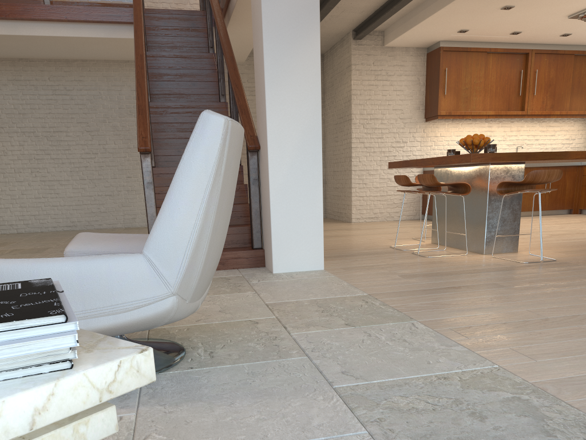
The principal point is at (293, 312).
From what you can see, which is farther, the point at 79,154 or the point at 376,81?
the point at 79,154

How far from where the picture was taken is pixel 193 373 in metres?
2.03

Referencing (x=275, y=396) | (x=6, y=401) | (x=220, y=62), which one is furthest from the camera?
(x=220, y=62)

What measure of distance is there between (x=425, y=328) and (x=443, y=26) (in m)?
6.38

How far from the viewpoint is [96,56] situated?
834 centimetres

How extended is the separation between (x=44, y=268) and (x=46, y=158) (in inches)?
328

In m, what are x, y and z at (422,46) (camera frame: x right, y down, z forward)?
(2.12, -4.38, 8.21)

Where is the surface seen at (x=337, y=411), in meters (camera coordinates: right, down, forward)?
(0.15, 0.32, 1.66)

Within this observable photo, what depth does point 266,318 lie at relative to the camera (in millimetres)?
2803

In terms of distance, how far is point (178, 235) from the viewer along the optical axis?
1752 mm

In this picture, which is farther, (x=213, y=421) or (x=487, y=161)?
(x=487, y=161)

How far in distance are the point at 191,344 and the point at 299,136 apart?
2269 mm

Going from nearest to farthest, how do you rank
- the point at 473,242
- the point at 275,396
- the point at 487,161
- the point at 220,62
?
1. the point at 275,396
2. the point at 487,161
3. the point at 473,242
4. the point at 220,62

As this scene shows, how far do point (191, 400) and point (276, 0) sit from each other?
3.26 meters

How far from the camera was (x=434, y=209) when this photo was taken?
18.4 feet

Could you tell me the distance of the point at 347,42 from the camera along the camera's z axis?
26.8ft

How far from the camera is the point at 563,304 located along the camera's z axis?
2.90 metres

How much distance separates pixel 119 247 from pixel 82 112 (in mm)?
7606

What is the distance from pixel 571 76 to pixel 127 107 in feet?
25.4

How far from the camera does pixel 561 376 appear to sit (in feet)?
6.17

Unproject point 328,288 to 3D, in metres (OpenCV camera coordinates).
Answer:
(0.25, -0.17, 3.54)

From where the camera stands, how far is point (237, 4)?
6149 millimetres
